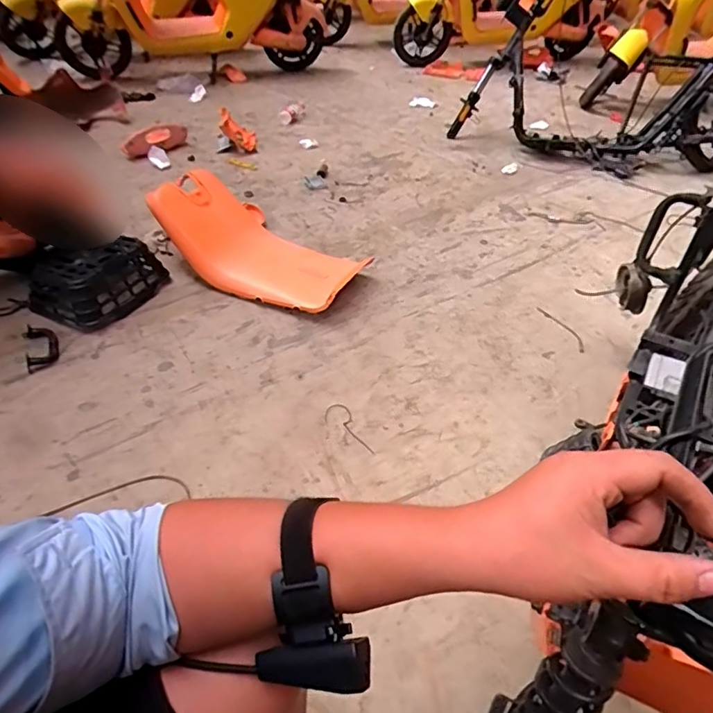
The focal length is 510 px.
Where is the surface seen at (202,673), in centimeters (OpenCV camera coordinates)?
(-10.3, 21.3, 34.5)

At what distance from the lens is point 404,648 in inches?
32.94

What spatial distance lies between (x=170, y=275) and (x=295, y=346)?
1.491 feet

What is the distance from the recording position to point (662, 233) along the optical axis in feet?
3.65

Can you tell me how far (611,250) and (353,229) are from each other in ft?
3.03

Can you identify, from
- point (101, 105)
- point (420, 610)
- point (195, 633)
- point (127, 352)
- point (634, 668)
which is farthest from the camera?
point (101, 105)

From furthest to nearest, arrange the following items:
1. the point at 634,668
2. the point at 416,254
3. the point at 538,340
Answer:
the point at 416,254 → the point at 538,340 → the point at 634,668

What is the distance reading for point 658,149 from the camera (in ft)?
7.72

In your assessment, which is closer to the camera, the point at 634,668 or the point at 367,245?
the point at 634,668

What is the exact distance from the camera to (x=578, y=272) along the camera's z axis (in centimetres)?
171.5

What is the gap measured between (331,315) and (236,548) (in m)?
1.14

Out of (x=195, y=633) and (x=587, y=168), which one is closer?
(x=195, y=633)

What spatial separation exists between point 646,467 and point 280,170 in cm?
200.9

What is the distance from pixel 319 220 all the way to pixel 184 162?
60.5cm

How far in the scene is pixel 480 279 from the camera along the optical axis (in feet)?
5.41

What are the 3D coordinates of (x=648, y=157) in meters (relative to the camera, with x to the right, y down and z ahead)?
(1.344, -0.914, 2.367)

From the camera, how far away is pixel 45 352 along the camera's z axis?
4.141 feet

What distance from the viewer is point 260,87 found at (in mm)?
2498

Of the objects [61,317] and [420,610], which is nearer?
[420,610]

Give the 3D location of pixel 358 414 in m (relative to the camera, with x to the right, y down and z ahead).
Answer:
(0.006, 0.134, 1.192)

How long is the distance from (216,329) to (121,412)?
33.3cm

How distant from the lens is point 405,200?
2.01 meters

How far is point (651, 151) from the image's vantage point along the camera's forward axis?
7.725ft
